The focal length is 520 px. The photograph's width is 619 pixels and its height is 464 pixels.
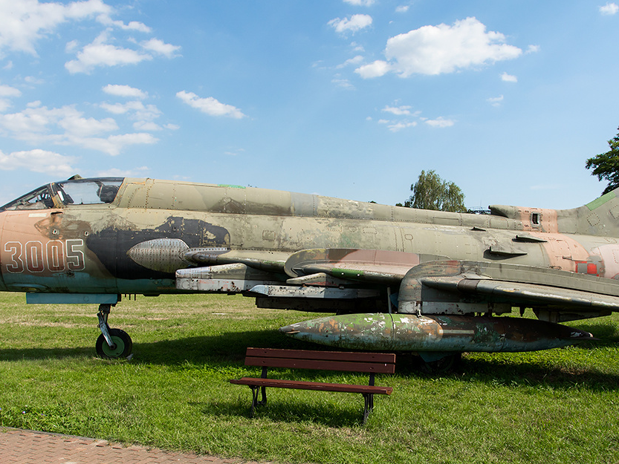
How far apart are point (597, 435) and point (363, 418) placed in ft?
8.27

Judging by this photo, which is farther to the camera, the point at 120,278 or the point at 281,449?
the point at 120,278

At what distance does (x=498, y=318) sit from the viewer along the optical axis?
8.59 meters

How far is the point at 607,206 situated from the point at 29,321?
16.1 meters

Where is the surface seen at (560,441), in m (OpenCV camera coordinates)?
(2.62, 2.19, 5.19)

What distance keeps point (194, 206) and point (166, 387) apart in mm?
3888

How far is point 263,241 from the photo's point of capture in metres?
10.1

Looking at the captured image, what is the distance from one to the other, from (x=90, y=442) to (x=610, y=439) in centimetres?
554

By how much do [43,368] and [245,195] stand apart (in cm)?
481

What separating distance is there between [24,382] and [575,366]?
910 cm

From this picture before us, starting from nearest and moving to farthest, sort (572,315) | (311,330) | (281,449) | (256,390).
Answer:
(281,449)
(256,390)
(311,330)
(572,315)

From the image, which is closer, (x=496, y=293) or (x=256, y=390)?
(x=256, y=390)

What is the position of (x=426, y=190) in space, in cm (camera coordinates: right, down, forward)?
(1371, -469, 6074)

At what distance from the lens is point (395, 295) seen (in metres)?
9.49

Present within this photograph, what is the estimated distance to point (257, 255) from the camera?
31.7ft

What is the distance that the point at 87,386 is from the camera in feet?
25.5

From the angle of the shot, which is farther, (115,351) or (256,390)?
(115,351)

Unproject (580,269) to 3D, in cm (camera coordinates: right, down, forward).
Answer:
(549, 78, 1031)

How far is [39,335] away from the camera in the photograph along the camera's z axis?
515 inches

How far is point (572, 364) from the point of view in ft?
29.5

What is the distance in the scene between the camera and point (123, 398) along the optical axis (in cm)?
704

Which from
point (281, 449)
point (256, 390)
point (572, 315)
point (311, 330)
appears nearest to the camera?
point (281, 449)

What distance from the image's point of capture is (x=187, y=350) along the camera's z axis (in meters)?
10.8
